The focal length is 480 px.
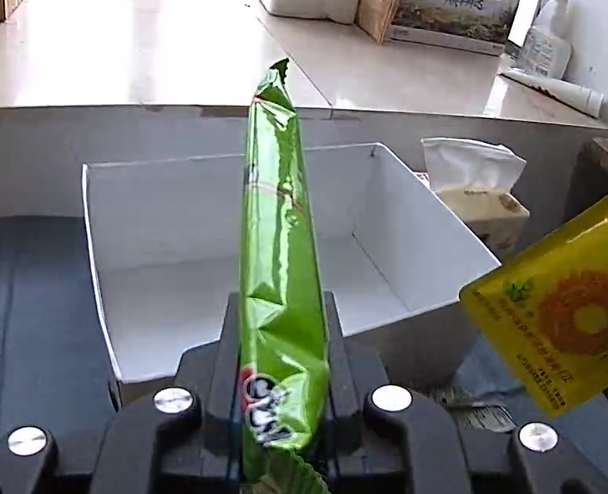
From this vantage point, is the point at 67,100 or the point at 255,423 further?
the point at 67,100

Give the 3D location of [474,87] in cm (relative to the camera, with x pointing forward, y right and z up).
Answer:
(67.5, 26.5, 23.8)

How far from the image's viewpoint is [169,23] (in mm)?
647

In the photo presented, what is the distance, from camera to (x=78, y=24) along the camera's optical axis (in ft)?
1.948

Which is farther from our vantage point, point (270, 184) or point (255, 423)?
point (270, 184)

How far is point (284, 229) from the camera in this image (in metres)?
0.106

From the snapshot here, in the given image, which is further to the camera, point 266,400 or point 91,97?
point 91,97

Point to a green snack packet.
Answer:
(277,266)

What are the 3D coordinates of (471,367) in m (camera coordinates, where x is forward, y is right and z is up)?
(0.425, 0.157, -0.117)

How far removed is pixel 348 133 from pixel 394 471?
0.484 m

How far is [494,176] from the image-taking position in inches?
19.74

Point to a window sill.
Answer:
[55, 64]

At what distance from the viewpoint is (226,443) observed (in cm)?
7.5

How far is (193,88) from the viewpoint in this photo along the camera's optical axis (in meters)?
0.479

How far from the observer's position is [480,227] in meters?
0.493

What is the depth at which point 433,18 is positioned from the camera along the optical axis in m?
0.782

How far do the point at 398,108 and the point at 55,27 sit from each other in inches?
19.38

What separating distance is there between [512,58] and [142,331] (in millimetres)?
917

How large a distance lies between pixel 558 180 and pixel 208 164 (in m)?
0.596
